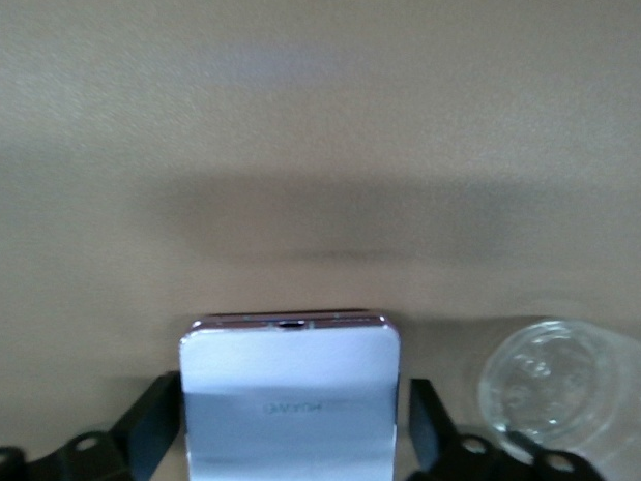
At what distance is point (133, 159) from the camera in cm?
12.9

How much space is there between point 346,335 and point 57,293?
0.10 meters

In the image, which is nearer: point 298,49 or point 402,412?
point 298,49

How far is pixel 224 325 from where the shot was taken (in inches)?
5.31

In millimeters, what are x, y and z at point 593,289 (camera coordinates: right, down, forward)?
(109, 19, 156)

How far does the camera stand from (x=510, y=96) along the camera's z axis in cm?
13.8

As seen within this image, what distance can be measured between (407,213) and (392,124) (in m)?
0.03

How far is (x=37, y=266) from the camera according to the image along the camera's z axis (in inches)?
5.21

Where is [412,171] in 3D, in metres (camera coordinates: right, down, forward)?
(0.032, -0.024, 0.139)

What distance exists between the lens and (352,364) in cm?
13.7

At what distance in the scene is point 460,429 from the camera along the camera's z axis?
0.16 metres

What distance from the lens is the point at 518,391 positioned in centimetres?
16.2

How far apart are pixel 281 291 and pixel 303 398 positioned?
0.04 meters

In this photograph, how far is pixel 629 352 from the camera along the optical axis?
0.538ft

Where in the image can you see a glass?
(566, 392)

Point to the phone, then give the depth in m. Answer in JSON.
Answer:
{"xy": [289, 403], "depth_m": 0.137}

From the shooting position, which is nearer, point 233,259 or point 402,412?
point 233,259

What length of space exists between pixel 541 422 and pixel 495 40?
0.499 ft
